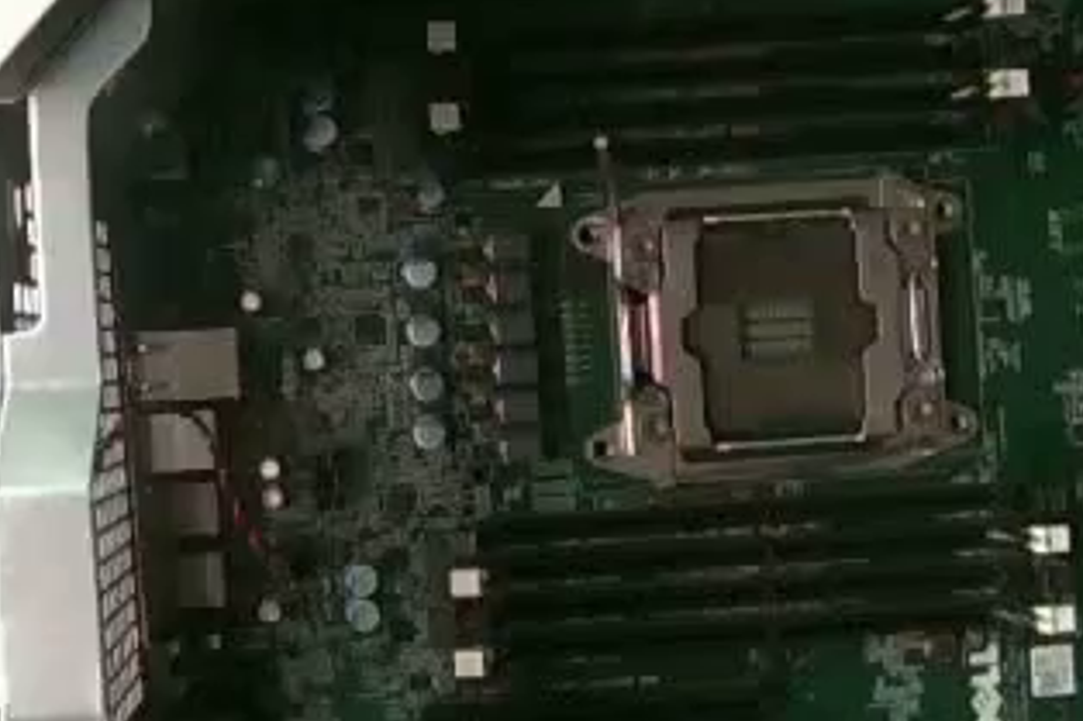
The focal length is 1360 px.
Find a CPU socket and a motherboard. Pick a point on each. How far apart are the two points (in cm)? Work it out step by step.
CPU socket: at (781, 336), depth: about 35.2 cm
Motherboard: at (750, 467), depth: about 35.2 cm
Difference across the image: about 3.5 cm
Depth difference = 35.2 - 35.2 = 0.0 cm
Distance = sqrt(difference across the image^2 + depth difference^2) = sqrt(3.5^2 + 0.0^2) = 3.5 cm
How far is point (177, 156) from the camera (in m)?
0.332
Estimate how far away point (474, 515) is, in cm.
35.4
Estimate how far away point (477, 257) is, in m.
0.352
